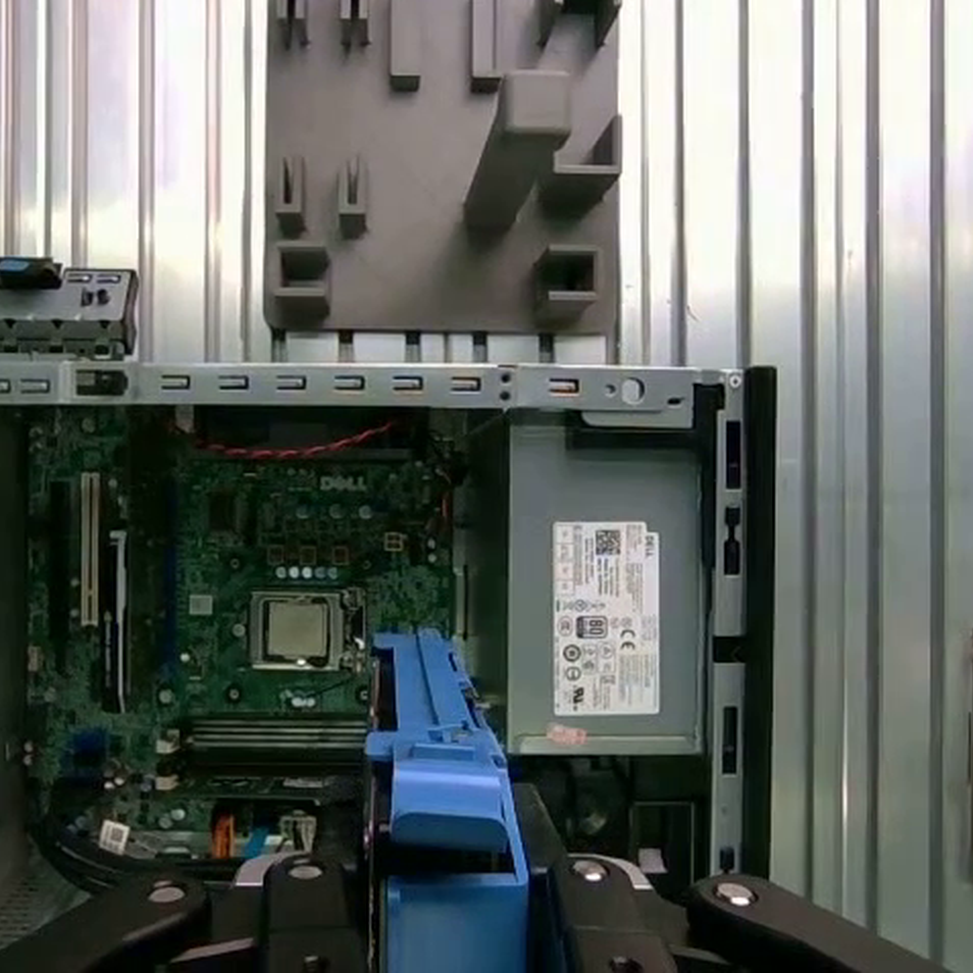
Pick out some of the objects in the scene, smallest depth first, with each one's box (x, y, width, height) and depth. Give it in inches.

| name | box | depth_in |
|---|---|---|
| metal bracket | [714, 371, 37, 265] | 12.3 |
| green motherboard | [22, 408, 431, 449] | 18.0 |

